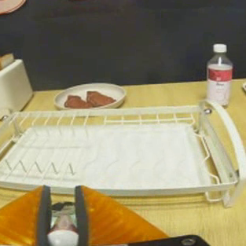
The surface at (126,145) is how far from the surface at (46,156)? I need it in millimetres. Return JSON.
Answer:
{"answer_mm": 158}
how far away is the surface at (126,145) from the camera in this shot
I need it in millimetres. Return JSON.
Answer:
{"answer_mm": 507}
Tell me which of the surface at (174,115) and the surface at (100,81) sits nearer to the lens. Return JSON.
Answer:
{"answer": "surface at (174,115)"}
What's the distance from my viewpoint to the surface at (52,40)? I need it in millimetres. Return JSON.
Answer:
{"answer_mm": 833}
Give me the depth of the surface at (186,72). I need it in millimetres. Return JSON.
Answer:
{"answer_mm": 847}
